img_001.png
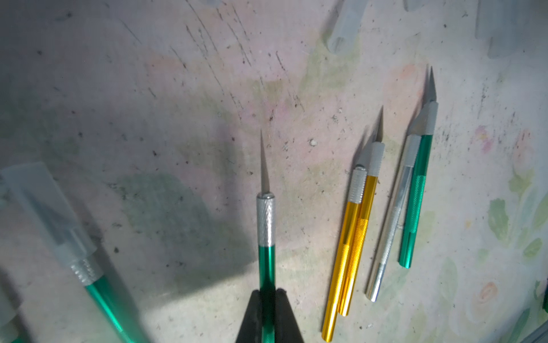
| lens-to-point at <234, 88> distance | 9.4 cm |
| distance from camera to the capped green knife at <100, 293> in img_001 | 8.6 cm |
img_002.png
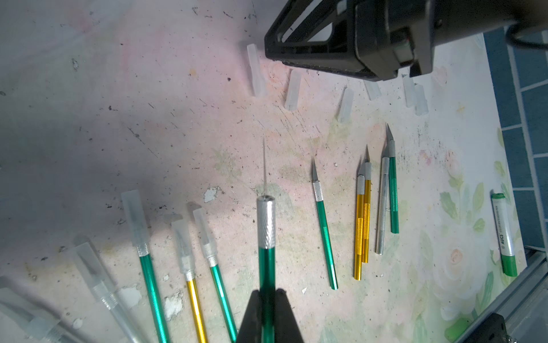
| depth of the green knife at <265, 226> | 8.2 cm |
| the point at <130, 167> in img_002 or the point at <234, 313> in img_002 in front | the point at <130, 167> in img_002 |
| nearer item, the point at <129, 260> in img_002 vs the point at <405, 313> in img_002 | the point at <129, 260> in img_002 |
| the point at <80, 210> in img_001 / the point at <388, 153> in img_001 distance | 17.2 cm |
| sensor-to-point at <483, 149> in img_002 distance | 32.6 cm |
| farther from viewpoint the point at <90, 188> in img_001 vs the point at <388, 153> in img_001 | the point at <388, 153> in img_001 |
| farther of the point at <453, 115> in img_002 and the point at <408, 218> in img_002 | the point at <453, 115> in img_002 |
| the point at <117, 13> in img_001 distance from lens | 7.7 cm |
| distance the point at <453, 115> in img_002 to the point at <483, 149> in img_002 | 9.1 cm |
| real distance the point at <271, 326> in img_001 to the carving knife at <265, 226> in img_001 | 4.4 cm |
